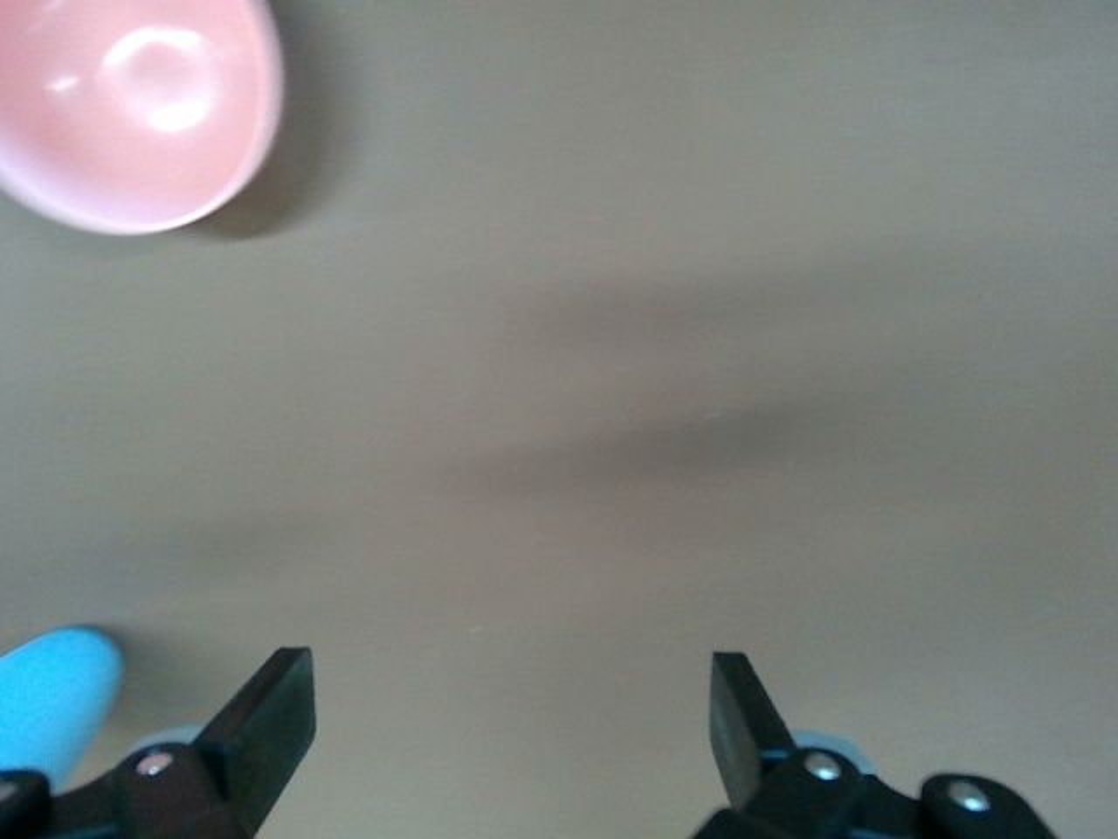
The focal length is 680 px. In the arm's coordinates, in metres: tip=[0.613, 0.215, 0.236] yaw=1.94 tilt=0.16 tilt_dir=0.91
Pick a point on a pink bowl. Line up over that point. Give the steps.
Pink bowl: at (130, 105)
Spot straight below the gripper: (505, 421)
Offset right in the picture ≈ -0.176 m
Offset up in the picture ≈ 0.168 m
Picture right, in the arm's axes = (cos(yaw), sin(yaw)) = (cos(1.94), sin(1.94)) = (-0.361, 0.933)
Picture up, in the arm's axes = (-sin(yaw), cos(yaw)) = (-0.933, -0.361)
Move = offset right * picture right + offset up * picture up = -0.176 * (-0.361, 0.933) + 0.168 * (-0.933, -0.361) = (-0.093, -0.225) m
Target = tip + move = (0.613, 0.215) + (-0.093, -0.225) = (0.520, -0.010) m
Distance to move = sqrt((-0.093)^2 + (-0.225)^2) = 0.243 m
Already lined up (within 0.02 m)? 0.243 >= 0.02, so no
